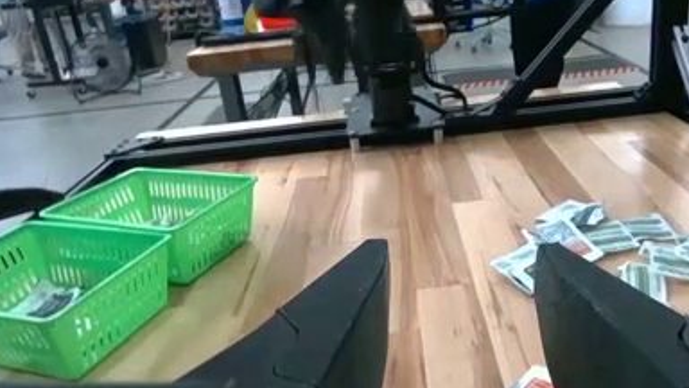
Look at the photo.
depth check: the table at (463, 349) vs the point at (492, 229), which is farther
point at (492, 229)
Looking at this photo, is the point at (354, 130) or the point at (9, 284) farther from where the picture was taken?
point at (354, 130)
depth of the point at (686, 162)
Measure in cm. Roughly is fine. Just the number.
57
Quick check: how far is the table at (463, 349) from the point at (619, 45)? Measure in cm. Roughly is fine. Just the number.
490
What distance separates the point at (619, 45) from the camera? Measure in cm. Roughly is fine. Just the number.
454
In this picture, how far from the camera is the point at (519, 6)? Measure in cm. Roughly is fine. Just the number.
195
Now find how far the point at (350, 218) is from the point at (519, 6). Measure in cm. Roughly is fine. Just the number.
165
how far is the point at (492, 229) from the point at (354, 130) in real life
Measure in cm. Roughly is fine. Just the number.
31
